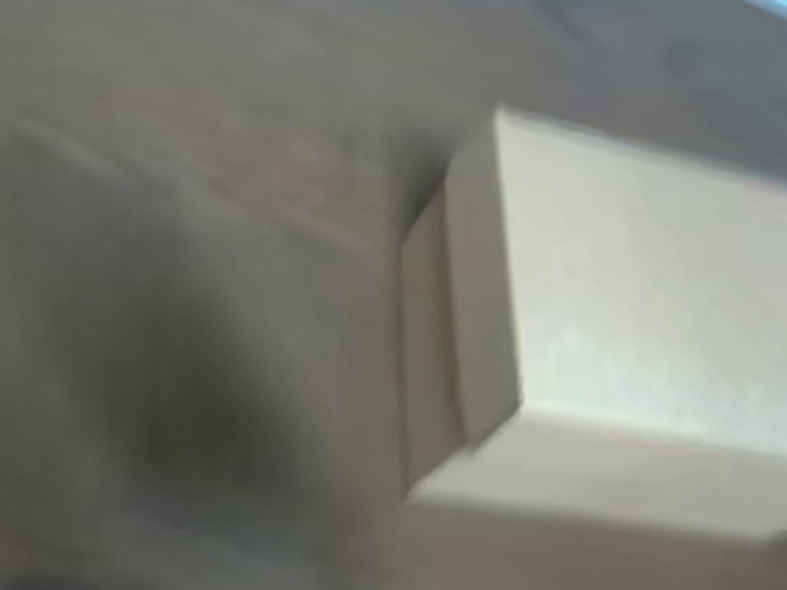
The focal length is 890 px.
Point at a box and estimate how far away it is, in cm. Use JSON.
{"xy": [665, 370], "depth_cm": 32.7}
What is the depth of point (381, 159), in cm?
46.8
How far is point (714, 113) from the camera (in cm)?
56.3
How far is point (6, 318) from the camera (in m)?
0.37
